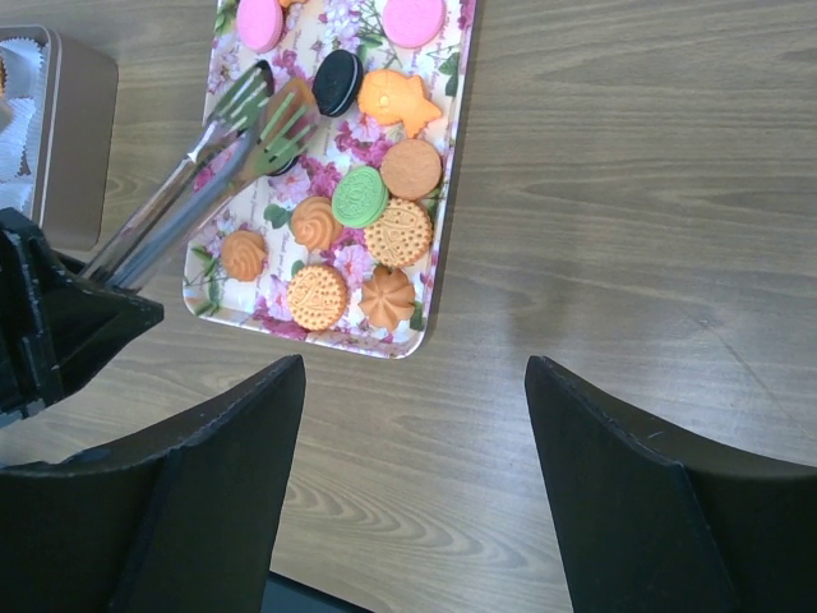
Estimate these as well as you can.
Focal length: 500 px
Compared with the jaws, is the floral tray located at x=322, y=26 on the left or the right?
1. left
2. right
1. left
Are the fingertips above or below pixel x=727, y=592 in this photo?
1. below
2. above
2. above
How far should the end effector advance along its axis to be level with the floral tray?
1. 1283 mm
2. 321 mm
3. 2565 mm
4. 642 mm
2. 321 mm
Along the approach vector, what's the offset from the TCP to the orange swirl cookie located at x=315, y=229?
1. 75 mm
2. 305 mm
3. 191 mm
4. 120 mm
3. 191 mm
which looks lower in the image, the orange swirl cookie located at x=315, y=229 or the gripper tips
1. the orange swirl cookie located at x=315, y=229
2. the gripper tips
2. the gripper tips
